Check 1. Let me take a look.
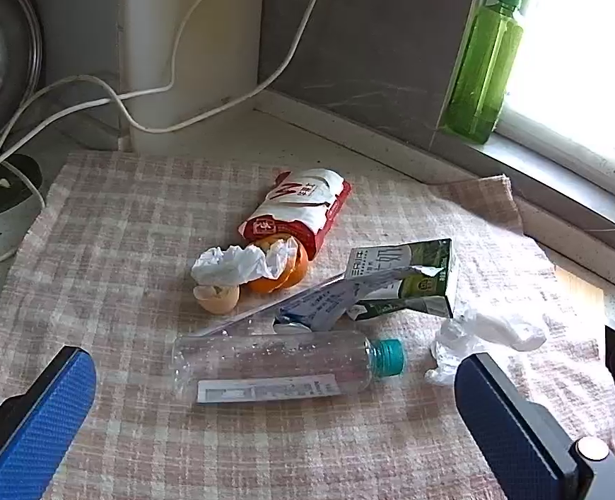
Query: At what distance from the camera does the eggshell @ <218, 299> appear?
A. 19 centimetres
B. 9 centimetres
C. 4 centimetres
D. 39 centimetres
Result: D
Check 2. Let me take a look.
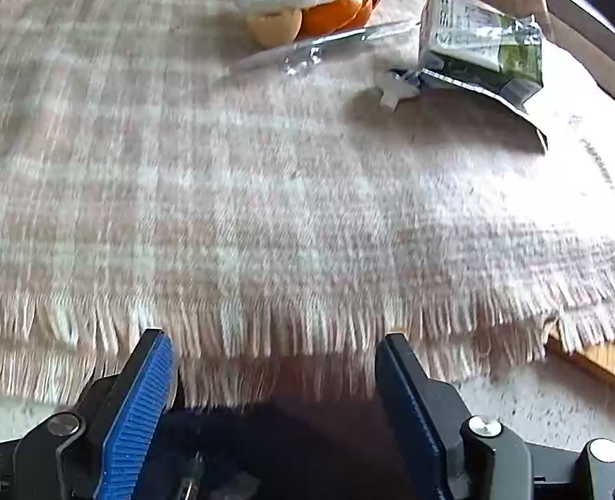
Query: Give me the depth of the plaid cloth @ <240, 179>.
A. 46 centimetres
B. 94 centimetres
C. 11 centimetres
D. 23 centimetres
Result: D
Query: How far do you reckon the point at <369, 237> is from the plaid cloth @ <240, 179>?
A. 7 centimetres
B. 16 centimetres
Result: A
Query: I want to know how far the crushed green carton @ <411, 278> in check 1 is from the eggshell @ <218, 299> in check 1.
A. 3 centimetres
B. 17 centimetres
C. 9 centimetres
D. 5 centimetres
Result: B
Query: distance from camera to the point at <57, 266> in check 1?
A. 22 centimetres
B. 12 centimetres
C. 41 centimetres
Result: C
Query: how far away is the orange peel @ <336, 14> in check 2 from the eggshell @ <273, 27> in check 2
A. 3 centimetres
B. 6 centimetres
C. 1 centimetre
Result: B
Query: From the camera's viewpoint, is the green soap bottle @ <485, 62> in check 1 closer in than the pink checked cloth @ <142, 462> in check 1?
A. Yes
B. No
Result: B
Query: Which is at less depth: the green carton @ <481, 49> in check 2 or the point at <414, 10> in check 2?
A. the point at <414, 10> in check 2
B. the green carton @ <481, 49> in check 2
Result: B
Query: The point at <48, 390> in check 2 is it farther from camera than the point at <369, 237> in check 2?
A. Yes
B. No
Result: B
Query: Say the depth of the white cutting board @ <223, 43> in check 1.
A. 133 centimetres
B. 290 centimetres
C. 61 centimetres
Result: C
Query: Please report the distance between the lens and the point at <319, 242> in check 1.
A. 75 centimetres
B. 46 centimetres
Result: B
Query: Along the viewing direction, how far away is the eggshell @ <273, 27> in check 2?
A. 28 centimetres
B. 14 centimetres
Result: A
